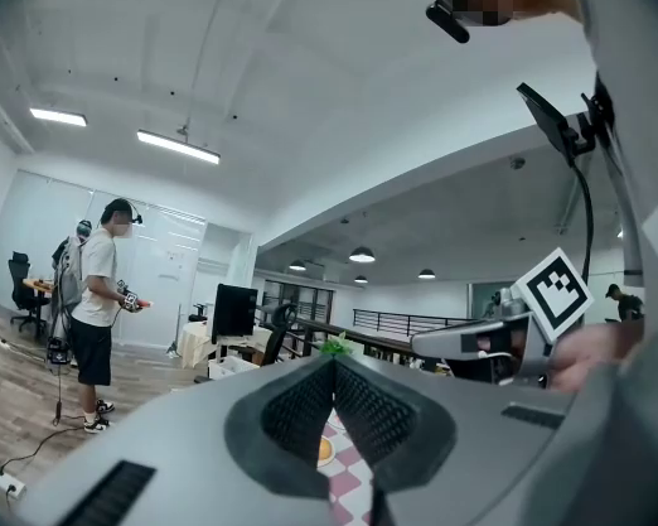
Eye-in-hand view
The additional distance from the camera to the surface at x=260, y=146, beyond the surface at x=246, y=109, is 0.68 meters.
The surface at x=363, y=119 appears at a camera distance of 1.82 meters.
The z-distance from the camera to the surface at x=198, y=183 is 3.01 meters.
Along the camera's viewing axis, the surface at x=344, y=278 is 6.82 meters out.
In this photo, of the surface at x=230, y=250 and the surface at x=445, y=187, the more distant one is the surface at x=230, y=250.
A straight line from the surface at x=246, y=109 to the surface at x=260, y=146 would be 0.73 meters long.
